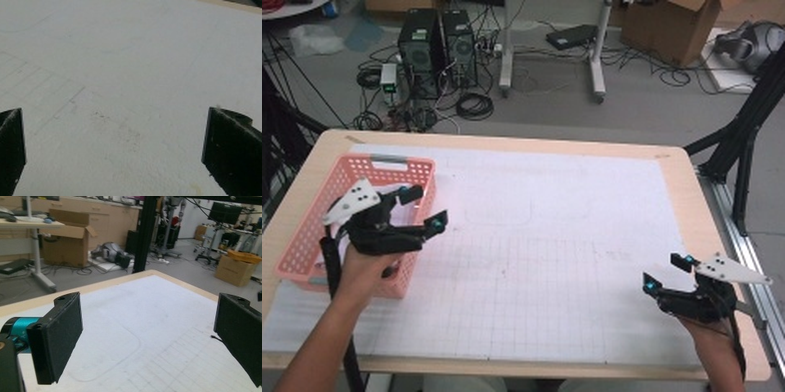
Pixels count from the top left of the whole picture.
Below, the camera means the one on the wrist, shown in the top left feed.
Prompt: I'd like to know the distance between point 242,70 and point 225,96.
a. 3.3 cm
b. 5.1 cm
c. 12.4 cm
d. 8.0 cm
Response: b

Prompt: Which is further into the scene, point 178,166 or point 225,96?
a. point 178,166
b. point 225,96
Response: b

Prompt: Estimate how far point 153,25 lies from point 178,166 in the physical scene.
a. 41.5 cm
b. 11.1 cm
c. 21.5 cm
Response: c

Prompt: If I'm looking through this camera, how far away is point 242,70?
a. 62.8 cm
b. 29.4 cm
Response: b

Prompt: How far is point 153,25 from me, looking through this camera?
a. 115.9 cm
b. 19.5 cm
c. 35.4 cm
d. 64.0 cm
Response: c

